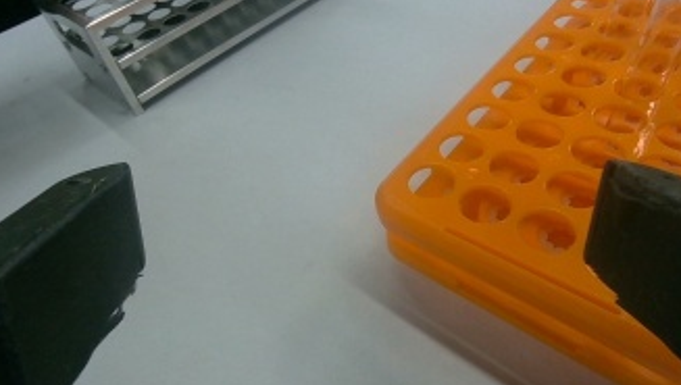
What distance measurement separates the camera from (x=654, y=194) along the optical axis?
73 mm

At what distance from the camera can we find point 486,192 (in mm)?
170

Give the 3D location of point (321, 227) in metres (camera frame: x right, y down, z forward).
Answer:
(-0.010, 0.018, 0.233)

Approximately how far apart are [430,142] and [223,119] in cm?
17.2

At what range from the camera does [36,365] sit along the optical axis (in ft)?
0.197

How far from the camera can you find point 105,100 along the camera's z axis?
357mm

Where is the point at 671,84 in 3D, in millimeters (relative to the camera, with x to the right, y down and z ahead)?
(139, -46, 191)

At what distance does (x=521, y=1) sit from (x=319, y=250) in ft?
0.888

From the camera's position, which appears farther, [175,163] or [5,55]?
[5,55]

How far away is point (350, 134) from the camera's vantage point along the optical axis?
0.280 meters

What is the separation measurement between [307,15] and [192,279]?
27.0cm

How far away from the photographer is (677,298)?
2.83 inches

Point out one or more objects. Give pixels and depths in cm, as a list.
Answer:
- metal rack [205, 3]: 34.2 cm
- orange rack [559, 190]: 16.7 cm

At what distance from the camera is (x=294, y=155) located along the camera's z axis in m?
0.275

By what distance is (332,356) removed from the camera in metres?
0.186

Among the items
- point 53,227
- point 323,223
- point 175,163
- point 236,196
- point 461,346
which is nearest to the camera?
point 53,227

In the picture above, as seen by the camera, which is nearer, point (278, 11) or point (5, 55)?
point (278, 11)

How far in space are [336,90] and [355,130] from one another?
0.047 metres
